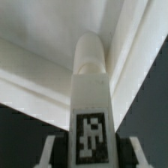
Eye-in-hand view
- How far from the camera would you say point (x=141, y=153) is?
- 7.3 cm.
- Estimate the camera's range to point (x=88, y=40).
- 12.1 cm.
- Now determine: point (x=163, y=9) or point (x=57, y=77), which is farther from the camera?
- Point (x=57, y=77).
